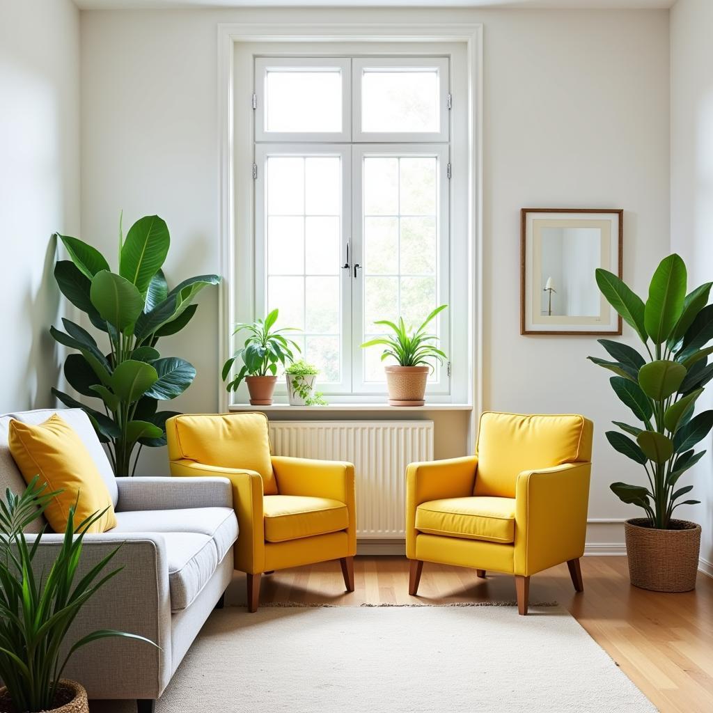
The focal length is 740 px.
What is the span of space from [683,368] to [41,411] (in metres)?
2.75

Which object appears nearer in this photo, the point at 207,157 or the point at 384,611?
the point at 384,611

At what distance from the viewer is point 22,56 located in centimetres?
336

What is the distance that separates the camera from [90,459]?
9.02 ft

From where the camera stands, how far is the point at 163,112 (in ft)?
13.6

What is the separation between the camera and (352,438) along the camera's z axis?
13.4 ft

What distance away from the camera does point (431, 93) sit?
14.2 ft

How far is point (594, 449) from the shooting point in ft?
13.6

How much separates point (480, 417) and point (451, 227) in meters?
1.13

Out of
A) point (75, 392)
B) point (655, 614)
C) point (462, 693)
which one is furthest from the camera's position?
point (75, 392)

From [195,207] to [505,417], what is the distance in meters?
2.05

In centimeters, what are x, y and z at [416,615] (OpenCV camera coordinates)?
(26, 110, 314)

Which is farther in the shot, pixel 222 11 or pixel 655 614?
pixel 222 11

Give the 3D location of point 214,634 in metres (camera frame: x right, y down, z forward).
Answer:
(-0.56, 1.10, 2.92)

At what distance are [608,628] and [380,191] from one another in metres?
2.60

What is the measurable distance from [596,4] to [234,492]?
10.7 feet

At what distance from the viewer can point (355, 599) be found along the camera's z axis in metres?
3.37

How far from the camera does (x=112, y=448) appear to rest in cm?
407

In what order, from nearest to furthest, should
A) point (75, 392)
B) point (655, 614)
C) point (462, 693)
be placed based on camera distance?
1. point (462, 693)
2. point (655, 614)
3. point (75, 392)

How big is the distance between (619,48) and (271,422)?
2864mm

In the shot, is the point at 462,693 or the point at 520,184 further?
the point at 520,184

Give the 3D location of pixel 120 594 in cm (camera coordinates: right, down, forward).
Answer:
(-68, 68, 212)

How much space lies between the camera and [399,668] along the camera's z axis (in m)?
2.60
